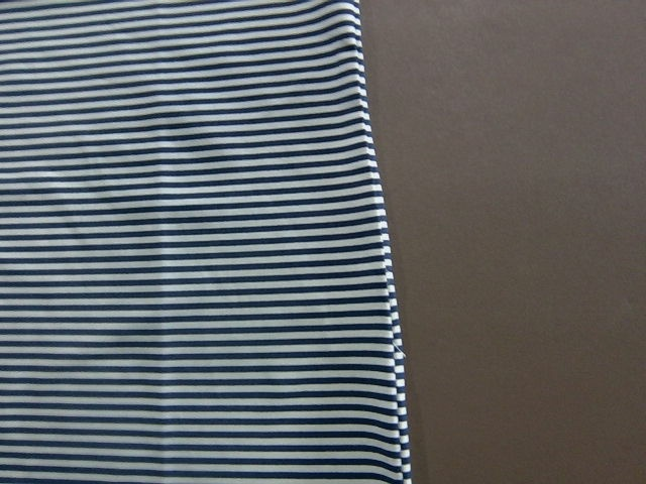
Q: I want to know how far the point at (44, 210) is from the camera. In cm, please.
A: 25.5 centimeters
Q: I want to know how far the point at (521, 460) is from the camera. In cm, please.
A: 22.0 centimeters
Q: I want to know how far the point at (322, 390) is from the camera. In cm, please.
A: 22.9 centimeters
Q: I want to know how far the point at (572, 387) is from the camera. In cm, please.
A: 22.1 centimeters
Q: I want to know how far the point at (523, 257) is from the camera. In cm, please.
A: 22.8 centimeters
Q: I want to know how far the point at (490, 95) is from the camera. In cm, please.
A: 23.6 centimeters
